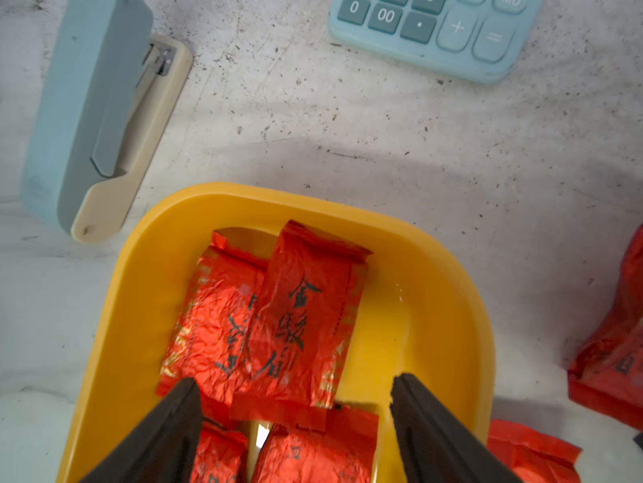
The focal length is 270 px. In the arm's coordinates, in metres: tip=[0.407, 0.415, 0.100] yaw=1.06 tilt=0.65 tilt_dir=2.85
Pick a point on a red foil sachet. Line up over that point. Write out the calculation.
Red foil sachet: at (300, 457)
Where the gripper would land: (310, 357)
Offset right in the picture ≈ -0.007 m
Offset up in the picture ≈ -0.050 m
Picture right, in the arm's axes = (cos(yaw), sin(yaw)) = (cos(1.06), sin(1.06)) = (0.489, 0.872)
Picture up, in the arm's axes = (-sin(yaw), cos(yaw)) = (-0.872, 0.489)
Move = offset right · picture right + offset up · picture up = -0.007 · (0.489, 0.872) + (-0.050) · (-0.872, 0.489) = (0.040, -0.031) m
Target = tip + move = (0.407, 0.415) + (0.040, -0.031) = (0.447, 0.384) m
Length of the move = √(0.040² + (-0.031)²) = 0.051 m
Already lined up (within 0.02 m)? 0.051 ≥ 0.02, so no
